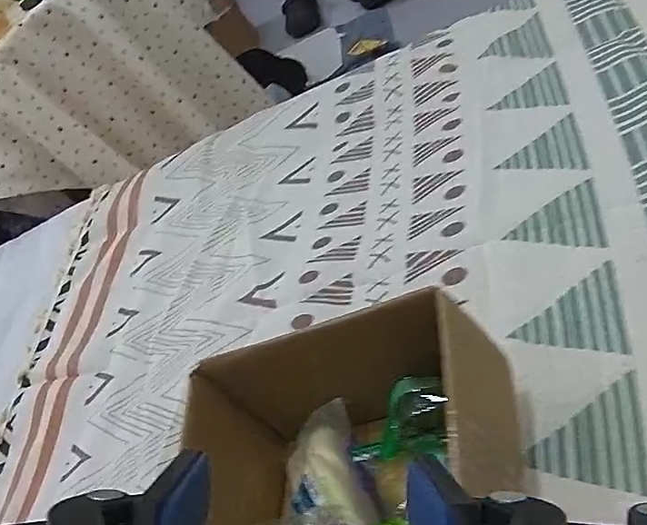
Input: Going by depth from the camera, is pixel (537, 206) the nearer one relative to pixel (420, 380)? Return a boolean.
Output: false
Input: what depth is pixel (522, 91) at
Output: Its depth is about 545 millimeters.
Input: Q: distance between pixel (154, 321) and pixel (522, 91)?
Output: Close to 390 millimeters.
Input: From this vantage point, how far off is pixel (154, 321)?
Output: Roughly 623 millimeters.
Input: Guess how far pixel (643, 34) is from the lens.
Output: Somewhere near 501 millimeters.
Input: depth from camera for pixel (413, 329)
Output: Its depth is about 324 millimeters.
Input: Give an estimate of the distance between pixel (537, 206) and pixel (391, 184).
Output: About 151 millimeters.
